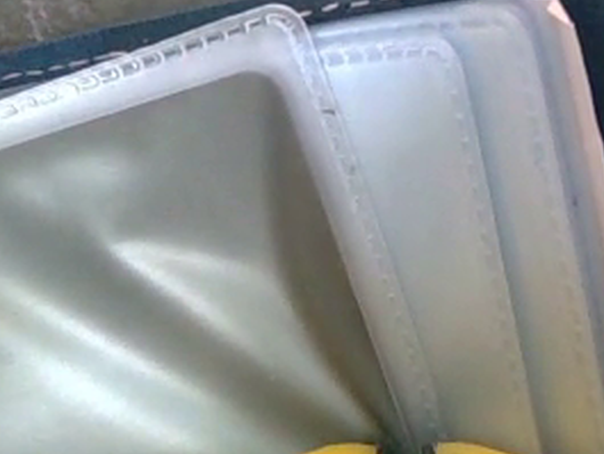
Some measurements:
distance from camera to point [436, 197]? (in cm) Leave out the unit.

7.8

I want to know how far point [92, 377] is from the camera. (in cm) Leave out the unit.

10.1

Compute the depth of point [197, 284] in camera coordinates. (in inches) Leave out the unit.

3.6

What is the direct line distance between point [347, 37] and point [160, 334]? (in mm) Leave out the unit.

38

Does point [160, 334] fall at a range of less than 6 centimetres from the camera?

no

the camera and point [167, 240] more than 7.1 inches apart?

no

